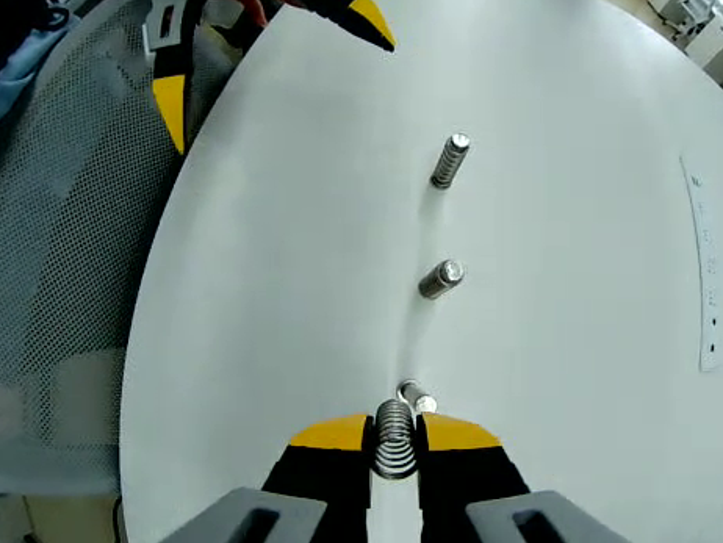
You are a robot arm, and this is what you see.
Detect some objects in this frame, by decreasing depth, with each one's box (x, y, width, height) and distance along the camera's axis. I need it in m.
1. silver metal cylinder: [430, 133, 41, 56], 0.200 m
2. silver metal cylinder: [397, 379, 40, 34], 0.196 m
3. silver metal cylinder: [418, 260, 47, 39], 0.177 m

